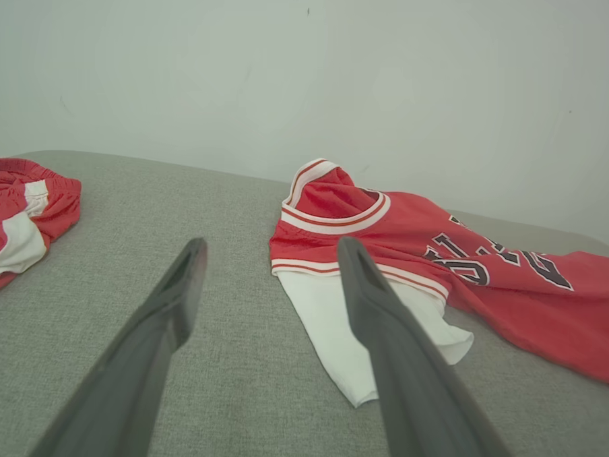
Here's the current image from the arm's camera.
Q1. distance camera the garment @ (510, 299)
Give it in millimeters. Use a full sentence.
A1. In camera coordinates, the garment @ (510, 299) has a depth of 315 mm.

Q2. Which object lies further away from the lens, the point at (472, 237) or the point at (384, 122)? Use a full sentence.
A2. Between the point at (472, 237) and the point at (384, 122), the more distant from the lens is the point at (384, 122).

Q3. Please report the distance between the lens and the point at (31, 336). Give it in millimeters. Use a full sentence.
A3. In this image, the depth of the point at (31, 336) is roughly 190 mm.

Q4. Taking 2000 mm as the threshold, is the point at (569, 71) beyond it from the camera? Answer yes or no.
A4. No.

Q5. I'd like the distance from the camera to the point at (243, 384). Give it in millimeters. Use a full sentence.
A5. The distance between the lens and the point at (243, 384) is 205 mm.

